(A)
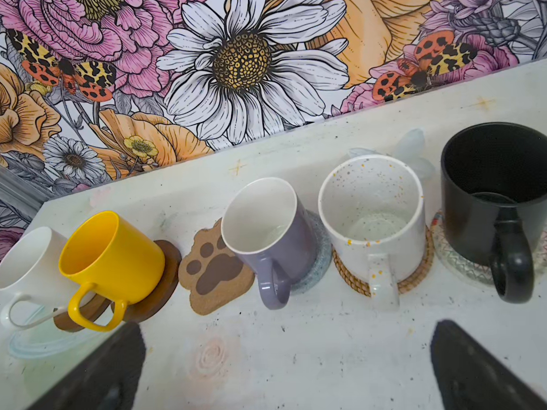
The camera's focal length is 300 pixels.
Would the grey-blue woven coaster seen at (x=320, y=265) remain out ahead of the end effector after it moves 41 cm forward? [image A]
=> No.
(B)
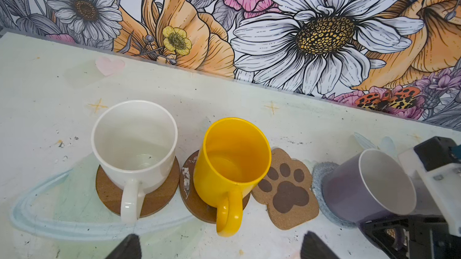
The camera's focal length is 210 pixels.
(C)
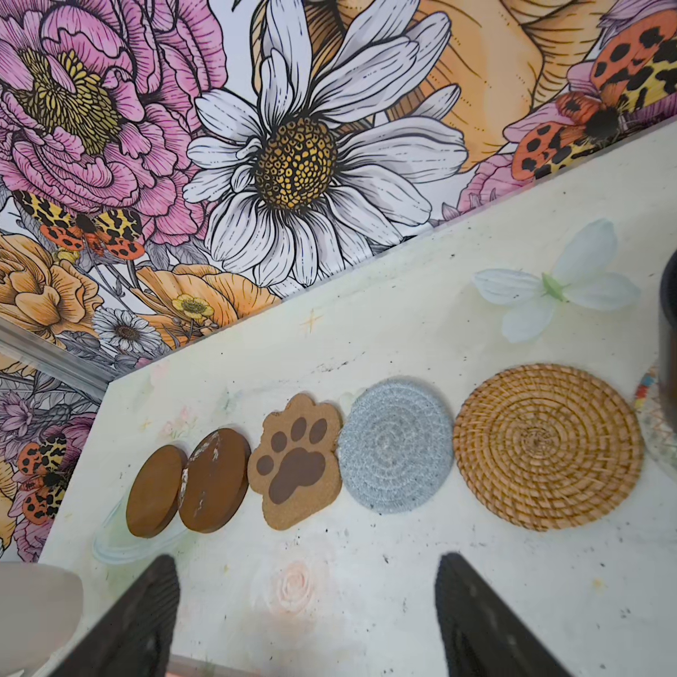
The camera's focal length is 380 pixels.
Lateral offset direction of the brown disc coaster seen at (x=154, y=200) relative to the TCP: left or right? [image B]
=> Left.
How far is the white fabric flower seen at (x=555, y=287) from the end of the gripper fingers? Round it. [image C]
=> 30 cm.
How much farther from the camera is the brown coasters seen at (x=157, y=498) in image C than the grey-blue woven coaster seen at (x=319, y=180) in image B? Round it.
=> 11 cm.
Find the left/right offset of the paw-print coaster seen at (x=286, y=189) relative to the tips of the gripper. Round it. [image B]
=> 11 cm right.
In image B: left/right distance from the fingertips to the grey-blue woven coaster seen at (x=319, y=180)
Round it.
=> 18 cm right.
